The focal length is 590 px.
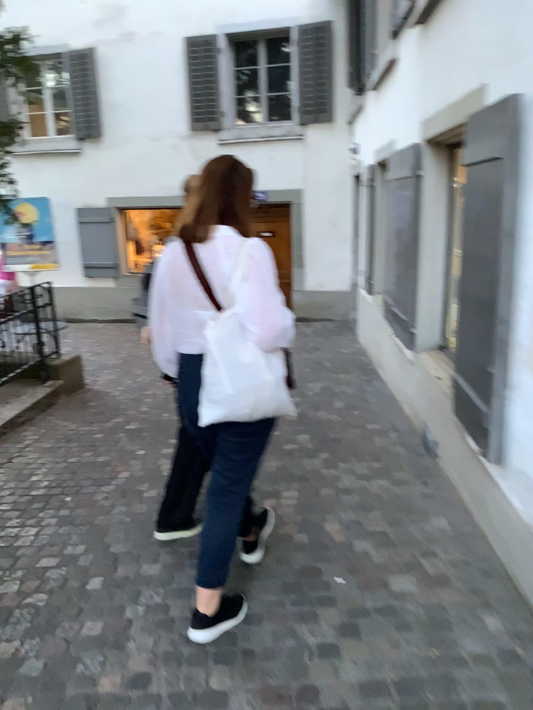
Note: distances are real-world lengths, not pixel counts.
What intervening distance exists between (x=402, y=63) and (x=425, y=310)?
6.26 feet

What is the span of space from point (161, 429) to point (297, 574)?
7.62 ft

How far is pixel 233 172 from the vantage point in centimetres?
192

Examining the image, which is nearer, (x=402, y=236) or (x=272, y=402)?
(x=272, y=402)

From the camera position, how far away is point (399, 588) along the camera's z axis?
2.34m

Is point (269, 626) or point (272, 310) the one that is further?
point (269, 626)

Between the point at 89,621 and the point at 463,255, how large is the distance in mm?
2264

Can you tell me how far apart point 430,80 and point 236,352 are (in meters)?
2.77

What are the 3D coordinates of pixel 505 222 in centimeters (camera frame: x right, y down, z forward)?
(92, -48, 227)

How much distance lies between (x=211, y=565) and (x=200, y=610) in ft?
0.59

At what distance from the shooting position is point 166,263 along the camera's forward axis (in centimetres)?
201

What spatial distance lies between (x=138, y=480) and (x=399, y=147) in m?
3.08

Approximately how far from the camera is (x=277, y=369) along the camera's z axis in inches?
72.8

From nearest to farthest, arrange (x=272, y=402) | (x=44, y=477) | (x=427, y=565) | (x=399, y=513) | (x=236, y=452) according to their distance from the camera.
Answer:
(x=272, y=402) → (x=236, y=452) → (x=427, y=565) → (x=399, y=513) → (x=44, y=477)

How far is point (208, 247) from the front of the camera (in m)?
1.89

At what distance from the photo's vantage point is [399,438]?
4.11m

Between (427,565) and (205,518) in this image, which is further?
(427,565)

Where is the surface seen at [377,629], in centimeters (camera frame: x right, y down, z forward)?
(40, 100, 210)

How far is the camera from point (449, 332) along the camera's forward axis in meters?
3.98

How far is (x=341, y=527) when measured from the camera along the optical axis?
288 centimetres

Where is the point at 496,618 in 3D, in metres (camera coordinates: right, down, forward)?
(0.83, 0.97, 2.12)

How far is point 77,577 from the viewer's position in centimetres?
261

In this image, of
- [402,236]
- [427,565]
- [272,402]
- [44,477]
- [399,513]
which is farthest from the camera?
[402,236]
